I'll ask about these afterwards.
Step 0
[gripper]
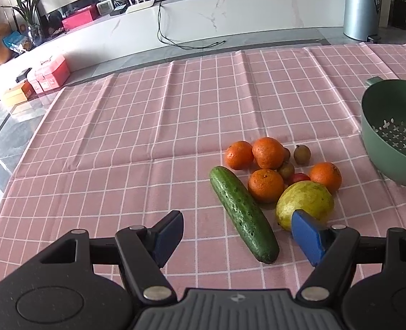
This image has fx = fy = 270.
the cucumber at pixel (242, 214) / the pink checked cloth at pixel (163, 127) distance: 25.5 cm
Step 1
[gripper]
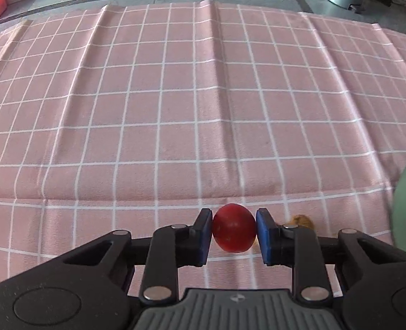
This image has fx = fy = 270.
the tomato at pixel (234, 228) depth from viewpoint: 13.6 cm
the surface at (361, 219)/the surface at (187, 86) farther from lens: the surface at (187, 86)
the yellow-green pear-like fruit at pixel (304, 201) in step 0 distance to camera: 27.3 cm
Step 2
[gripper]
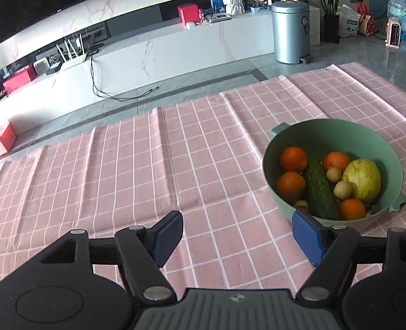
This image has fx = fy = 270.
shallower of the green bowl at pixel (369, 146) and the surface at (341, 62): the green bowl at pixel (369, 146)
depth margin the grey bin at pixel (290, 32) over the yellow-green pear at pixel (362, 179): 114.6 cm
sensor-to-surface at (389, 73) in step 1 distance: 34.0 cm
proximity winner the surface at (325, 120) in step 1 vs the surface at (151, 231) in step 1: the surface at (151, 231) in step 1
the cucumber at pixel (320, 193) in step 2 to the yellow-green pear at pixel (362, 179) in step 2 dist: 6.3 cm
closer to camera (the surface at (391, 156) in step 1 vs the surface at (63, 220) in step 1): the surface at (63, 220) in step 1
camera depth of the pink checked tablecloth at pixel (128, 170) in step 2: 52.2 cm
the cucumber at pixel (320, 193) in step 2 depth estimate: 33.2 cm
